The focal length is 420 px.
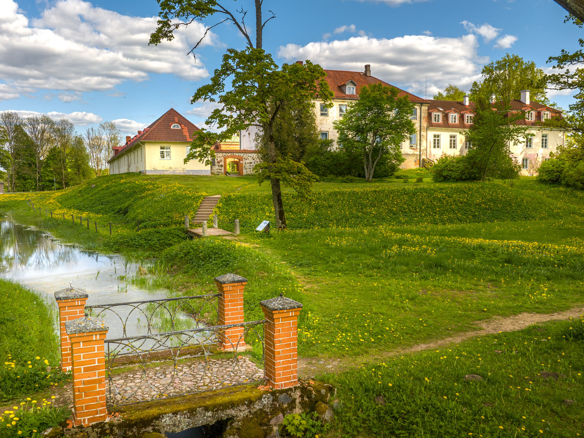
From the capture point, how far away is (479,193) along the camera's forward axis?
29.4 m

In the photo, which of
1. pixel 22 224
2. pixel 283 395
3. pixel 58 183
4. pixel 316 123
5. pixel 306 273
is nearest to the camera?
pixel 283 395

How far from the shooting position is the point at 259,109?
17216mm

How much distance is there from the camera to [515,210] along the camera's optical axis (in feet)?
87.8

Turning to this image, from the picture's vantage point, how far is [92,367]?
4806 mm

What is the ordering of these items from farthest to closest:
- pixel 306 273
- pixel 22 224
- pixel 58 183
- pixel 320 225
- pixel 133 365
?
1. pixel 58 183
2. pixel 22 224
3. pixel 320 225
4. pixel 306 273
5. pixel 133 365

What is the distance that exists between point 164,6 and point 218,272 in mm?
10476

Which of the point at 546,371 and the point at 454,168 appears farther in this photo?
the point at 454,168

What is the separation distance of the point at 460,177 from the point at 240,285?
33.6 m

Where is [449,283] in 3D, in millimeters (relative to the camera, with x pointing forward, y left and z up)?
(11975, -4455, -1822)

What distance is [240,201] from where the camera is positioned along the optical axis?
26136 millimetres

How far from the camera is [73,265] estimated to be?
17.5 m

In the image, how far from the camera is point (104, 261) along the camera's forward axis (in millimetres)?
18225

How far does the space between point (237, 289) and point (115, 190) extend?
34149mm

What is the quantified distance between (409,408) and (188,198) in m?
24.4

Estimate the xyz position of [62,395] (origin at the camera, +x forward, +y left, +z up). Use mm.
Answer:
(5907, 3201, -2463)

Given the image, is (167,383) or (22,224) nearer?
(167,383)

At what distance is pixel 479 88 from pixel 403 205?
34.4 metres

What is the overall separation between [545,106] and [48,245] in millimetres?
57208

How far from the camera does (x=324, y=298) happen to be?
36.0 feet

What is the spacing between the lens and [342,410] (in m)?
5.64

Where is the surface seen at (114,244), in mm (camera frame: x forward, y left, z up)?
(21036, 8814, -1240)
